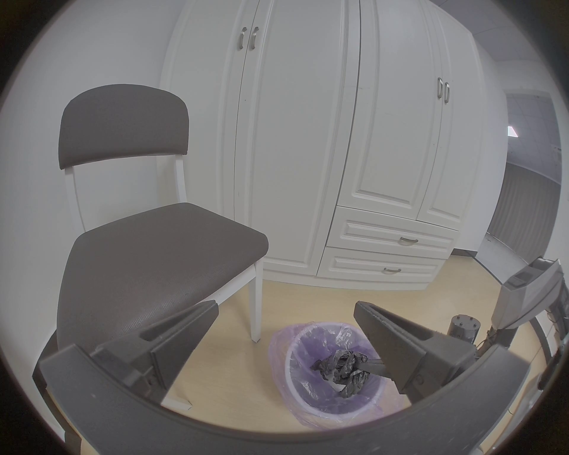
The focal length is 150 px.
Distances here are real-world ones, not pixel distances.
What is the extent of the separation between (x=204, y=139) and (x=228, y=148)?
10.8 cm

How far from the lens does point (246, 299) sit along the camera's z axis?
2.139 feet

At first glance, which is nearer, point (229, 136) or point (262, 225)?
point (229, 136)

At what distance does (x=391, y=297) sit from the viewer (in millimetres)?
714

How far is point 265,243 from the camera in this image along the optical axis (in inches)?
11.58

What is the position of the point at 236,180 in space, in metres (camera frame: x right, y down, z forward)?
(-0.181, -0.182, 0.560)

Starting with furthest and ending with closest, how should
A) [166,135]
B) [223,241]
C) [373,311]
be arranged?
[166,135]
[223,241]
[373,311]

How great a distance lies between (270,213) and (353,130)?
1.427 ft

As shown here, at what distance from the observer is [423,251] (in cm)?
61.6

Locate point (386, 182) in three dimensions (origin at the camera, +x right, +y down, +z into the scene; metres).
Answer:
(0.395, -0.177, 0.512)

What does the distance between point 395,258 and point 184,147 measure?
98.7 centimetres

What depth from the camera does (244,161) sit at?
52.7 cm

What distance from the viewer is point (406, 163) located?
470 mm

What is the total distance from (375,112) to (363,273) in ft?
2.313

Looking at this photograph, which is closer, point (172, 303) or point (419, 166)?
point (172, 303)

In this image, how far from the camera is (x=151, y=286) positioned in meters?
0.152

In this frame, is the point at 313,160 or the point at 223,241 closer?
the point at 223,241

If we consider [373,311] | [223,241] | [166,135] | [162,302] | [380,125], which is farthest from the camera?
[380,125]

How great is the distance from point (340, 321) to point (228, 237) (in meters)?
0.611

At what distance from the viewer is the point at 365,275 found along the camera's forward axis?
0.711 m

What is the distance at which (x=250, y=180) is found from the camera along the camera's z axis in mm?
558

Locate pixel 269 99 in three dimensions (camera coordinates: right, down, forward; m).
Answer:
(-0.048, -0.434, 0.426)

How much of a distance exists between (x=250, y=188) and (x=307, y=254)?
0.371 m
